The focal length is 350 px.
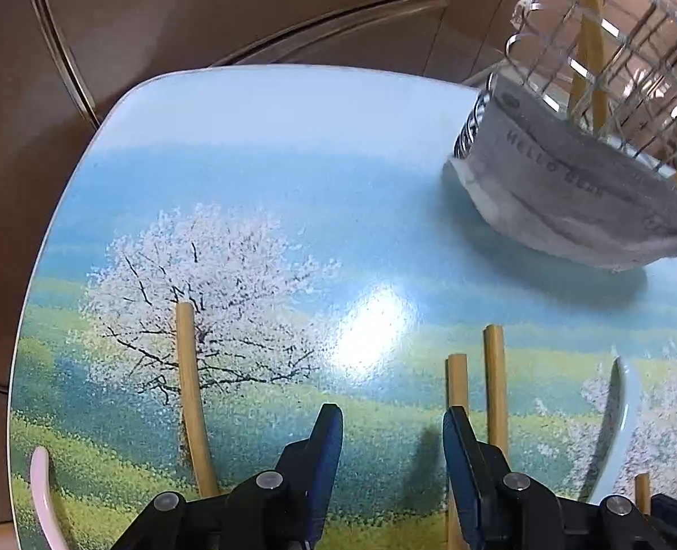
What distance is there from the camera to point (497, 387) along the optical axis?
13.5 centimetres

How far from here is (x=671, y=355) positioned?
5.64 inches

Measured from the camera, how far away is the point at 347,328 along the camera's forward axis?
146mm

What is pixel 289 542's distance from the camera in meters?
0.06

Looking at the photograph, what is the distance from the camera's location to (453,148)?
0.20 metres

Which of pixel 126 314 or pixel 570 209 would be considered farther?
pixel 126 314

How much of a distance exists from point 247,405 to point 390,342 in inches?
2.59

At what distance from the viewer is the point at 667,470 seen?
0.367ft

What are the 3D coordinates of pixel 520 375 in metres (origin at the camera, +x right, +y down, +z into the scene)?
(0.082, 0.044, 0.138)

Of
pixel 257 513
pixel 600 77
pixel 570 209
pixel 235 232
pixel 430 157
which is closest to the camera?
pixel 257 513

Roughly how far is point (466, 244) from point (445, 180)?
1.64 inches

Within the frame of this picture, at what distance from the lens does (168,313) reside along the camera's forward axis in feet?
0.50

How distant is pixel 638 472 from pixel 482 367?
120 millimetres

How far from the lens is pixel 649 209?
0.10 metres

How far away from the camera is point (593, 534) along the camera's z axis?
0.05 m

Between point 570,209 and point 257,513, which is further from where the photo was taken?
point 570,209

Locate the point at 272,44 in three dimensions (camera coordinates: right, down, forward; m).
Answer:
(-0.079, -0.247, 0.310)

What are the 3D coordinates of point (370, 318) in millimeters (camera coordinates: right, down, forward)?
(13, 18, 148)

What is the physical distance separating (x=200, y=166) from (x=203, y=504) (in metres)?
0.17

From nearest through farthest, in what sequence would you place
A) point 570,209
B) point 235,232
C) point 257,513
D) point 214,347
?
point 257,513 → point 570,209 → point 214,347 → point 235,232

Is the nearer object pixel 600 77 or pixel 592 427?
pixel 600 77

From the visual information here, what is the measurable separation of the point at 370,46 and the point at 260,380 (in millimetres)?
482

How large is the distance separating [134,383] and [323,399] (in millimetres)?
90
